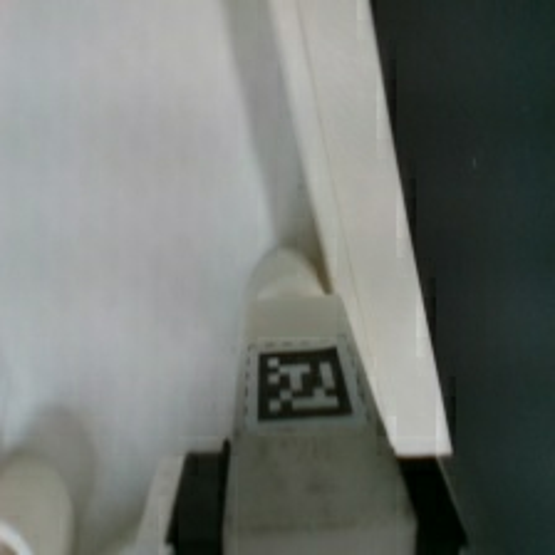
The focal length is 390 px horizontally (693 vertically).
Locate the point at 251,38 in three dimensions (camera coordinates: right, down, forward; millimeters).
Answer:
(-11, -48, 143)

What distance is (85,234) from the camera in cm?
14.8

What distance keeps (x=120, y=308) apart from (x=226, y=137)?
0.06m

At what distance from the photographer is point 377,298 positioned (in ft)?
0.44

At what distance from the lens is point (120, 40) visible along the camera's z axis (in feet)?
0.46

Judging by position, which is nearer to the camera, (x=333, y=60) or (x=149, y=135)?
(x=333, y=60)

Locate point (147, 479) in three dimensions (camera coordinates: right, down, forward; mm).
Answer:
(-56, 48, 164)

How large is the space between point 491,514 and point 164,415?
0.15 meters

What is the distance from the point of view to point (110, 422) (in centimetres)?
15.9

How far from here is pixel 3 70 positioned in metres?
0.14

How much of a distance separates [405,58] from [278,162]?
5.4cm

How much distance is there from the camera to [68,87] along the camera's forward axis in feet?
0.46

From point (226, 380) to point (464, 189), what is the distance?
107 mm

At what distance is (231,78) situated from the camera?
0.475ft

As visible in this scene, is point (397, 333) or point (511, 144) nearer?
point (397, 333)

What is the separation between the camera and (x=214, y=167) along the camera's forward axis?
0.15m

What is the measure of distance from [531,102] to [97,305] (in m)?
0.18

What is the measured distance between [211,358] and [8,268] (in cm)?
7.8

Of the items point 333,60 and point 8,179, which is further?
point 8,179

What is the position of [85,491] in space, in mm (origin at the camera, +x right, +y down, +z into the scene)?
(-81, 51, 162)

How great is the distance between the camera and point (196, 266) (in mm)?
153
